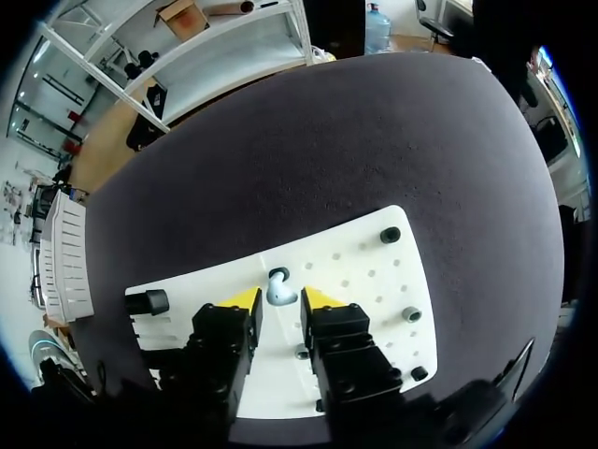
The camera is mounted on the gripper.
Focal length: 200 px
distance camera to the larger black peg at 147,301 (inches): 4.5
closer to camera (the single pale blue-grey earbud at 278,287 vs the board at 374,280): single pale blue-grey earbud
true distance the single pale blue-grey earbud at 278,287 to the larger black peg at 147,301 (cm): 10.9
